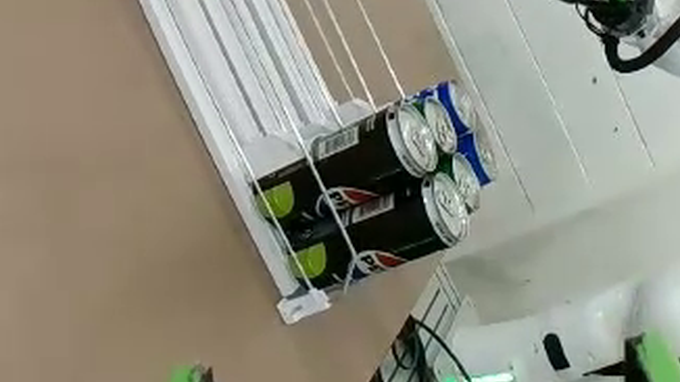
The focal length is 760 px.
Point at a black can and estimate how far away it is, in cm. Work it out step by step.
Pixel: (407, 226)
Opposite edges: (293, 271), (461, 203)
Size in the image = sqrt((461 - 293)^2 + (271 - 203)^2) = 181 px
Real size ≈ 13.8 cm
Distance = focal length * real size / size in the image = 760 * 13.8 / 181 = 57.9 cm
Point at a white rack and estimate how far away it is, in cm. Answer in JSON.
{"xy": [259, 97], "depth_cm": 63.0}
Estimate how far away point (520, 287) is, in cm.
238.0
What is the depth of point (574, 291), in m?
2.34
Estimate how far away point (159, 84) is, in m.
0.53
